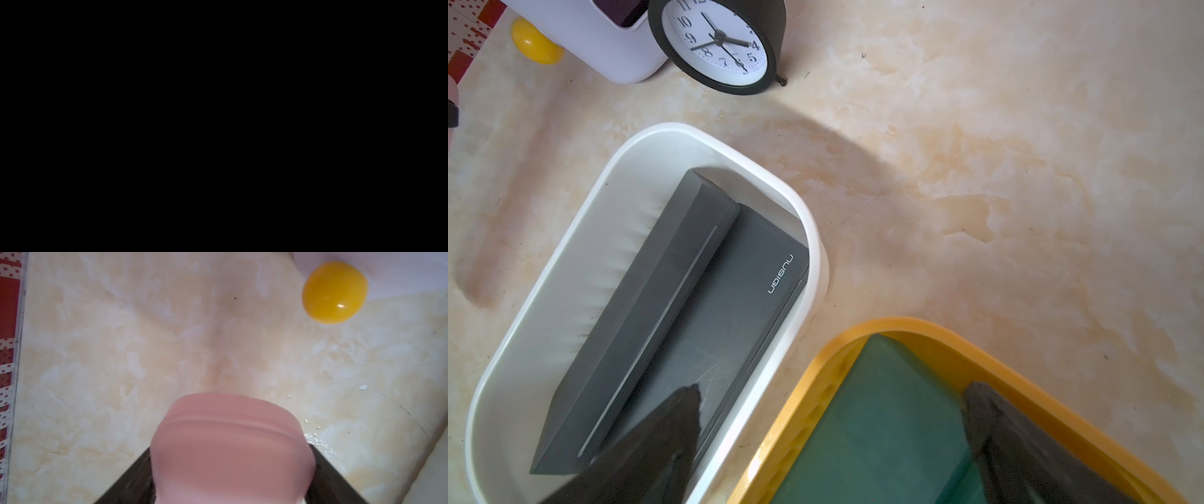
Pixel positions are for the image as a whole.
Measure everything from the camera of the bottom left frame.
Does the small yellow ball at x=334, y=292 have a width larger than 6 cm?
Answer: no
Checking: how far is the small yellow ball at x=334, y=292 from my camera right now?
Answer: approximately 9 cm
